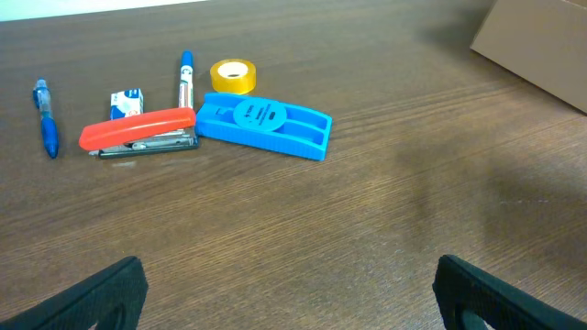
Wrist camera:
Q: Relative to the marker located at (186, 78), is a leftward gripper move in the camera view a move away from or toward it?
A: toward
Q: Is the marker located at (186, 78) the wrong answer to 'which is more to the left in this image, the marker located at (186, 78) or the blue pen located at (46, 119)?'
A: yes
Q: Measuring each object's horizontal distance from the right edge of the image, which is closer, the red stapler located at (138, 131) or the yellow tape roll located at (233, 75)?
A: the yellow tape roll
